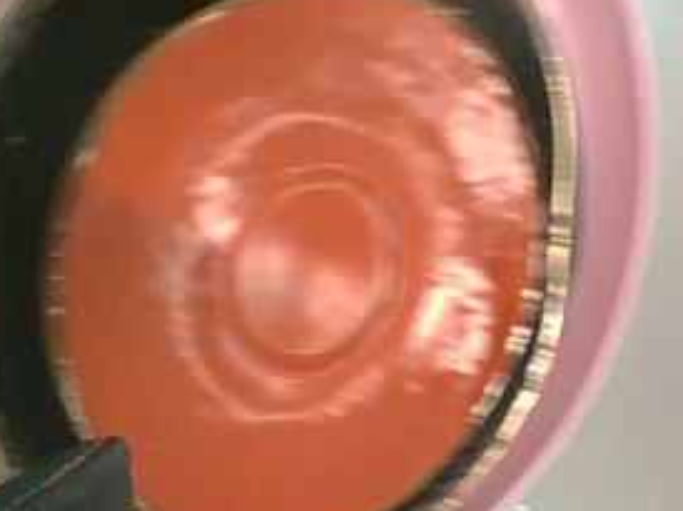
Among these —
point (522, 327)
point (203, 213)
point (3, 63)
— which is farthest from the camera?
point (522, 327)

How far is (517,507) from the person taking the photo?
0.36 meters

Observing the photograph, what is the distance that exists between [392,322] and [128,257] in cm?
6.2

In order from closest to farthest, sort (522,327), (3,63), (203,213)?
(3,63) < (203,213) < (522,327)

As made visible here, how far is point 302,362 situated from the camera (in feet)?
0.68

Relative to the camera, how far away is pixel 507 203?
0.743ft

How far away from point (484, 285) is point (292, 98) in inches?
2.59

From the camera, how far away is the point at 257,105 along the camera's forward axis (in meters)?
0.19

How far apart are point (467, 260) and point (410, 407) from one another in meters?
0.04

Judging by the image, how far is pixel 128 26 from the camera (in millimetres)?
179

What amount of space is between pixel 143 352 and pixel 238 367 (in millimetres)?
20

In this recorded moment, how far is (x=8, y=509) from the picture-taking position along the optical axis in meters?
0.11

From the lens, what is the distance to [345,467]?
8.54 inches

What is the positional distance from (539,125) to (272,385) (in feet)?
0.28

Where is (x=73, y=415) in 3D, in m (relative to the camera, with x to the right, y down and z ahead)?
(-0.050, 0.030, 0.185)

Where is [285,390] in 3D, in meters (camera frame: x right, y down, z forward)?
(-0.012, 0.028, 0.206)

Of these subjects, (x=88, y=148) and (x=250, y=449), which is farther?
(x=250, y=449)

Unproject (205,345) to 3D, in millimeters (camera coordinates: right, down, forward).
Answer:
(-27, 18, 196)

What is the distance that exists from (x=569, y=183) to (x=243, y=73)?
0.09 meters

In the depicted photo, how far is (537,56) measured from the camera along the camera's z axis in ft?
0.74

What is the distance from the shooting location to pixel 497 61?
217 millimetres

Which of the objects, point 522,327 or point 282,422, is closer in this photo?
point 282,422
